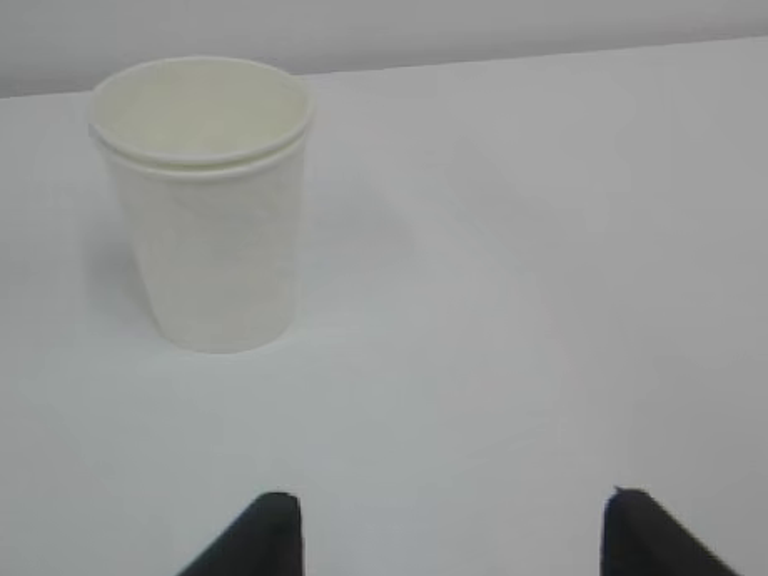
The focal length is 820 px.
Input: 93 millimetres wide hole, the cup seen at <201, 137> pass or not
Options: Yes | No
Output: Yes
